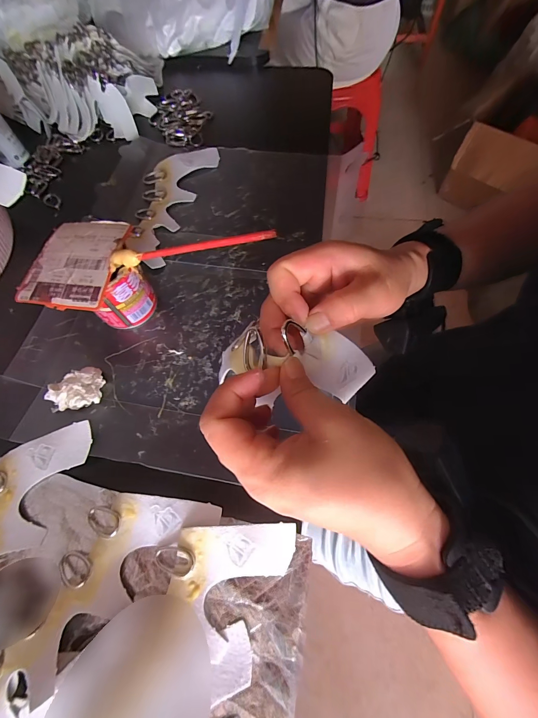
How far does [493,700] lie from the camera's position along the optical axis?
5.44 inches

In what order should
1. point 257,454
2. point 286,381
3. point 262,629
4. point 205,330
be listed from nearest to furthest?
point 257,454 → point 286,381 → point 262,629 → point 205,330

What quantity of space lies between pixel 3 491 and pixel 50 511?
0.045m

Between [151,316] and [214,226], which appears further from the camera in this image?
[214,226]

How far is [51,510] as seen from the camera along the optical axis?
272 millimetres

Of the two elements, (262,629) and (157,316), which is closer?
(262,629)

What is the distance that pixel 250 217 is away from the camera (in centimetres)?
39.2

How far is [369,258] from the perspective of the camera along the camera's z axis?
0.200m

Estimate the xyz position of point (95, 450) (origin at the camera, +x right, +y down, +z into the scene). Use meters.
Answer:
(-0.156, 0.082, 0.277)

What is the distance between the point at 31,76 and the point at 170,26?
0.239 m

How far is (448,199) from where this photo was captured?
4.529ft

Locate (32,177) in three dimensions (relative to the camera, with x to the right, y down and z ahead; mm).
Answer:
(-335, -257, 438)

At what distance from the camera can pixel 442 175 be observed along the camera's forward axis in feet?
5.000

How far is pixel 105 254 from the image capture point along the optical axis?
0.284 metres

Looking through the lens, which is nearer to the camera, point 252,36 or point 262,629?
point 262,629

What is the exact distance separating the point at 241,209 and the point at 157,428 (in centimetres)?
28.8

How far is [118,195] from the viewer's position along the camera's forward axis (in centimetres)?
40.6

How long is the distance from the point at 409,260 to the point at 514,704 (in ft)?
0.779

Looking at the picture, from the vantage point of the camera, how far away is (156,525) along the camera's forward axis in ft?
0.841

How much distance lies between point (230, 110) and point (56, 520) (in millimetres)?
710

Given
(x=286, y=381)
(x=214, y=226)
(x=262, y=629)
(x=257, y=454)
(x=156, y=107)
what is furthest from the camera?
(x=156, y=107)

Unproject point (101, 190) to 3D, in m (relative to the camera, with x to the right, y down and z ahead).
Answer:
(-0.219, -0.221, 0.403)

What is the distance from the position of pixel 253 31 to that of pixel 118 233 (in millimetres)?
553
